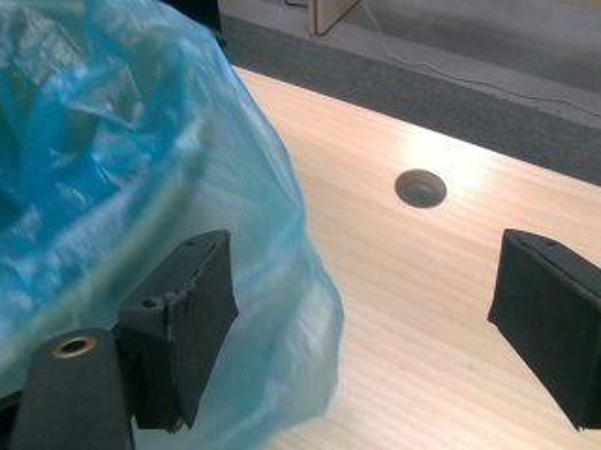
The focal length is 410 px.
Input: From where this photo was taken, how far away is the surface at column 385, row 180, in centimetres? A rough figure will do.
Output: 40 cm
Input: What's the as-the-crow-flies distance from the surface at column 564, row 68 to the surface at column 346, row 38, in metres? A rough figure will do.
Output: 0.90 m
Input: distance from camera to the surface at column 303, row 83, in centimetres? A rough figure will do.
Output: 157 cm
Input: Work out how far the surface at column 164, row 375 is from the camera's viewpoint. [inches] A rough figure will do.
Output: 3 in
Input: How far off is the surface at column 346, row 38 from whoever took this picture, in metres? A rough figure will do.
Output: 1.74 m
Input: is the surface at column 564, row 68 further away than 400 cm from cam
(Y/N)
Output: N
